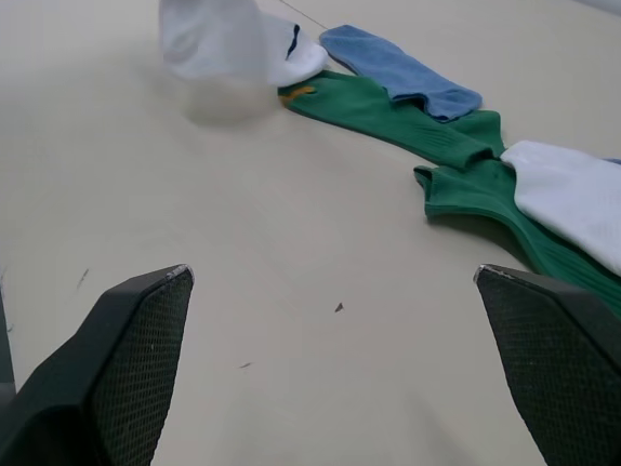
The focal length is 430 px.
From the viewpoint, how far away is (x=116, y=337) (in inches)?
2.54

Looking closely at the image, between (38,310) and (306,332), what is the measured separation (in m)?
0.15

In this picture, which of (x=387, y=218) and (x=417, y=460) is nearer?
(x=417, y=460)

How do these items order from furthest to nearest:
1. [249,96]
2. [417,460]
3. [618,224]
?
[249,96] → [618,224] → [417,460]

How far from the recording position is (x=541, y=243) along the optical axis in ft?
0.90

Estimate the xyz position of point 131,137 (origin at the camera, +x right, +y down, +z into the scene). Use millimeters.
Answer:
(-153, -81, 356)

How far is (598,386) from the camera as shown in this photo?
63mm

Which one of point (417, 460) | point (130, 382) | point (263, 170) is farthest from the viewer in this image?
point (263, 170)

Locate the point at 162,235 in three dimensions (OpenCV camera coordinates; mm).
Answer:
(-97, 1, 276)

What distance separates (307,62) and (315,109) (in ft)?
0.23

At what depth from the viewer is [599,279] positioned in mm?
249

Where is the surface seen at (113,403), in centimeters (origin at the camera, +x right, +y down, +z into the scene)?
(-2.9, 2.5, 6.1)

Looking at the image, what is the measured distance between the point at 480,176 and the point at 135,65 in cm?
36.6

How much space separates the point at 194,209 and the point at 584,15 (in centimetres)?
62.4

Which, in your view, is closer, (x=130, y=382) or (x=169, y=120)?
(x=130, y=382)

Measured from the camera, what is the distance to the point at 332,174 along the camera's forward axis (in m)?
0.33

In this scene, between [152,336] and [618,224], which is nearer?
[152,336]

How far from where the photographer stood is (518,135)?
0.38m

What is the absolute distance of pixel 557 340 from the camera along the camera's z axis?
0.238ft

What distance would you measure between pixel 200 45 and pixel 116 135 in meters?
0.11

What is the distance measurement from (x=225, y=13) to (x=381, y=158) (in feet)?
0.55

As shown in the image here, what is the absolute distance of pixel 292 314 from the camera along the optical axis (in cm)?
23.8

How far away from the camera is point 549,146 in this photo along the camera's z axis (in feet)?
1.09
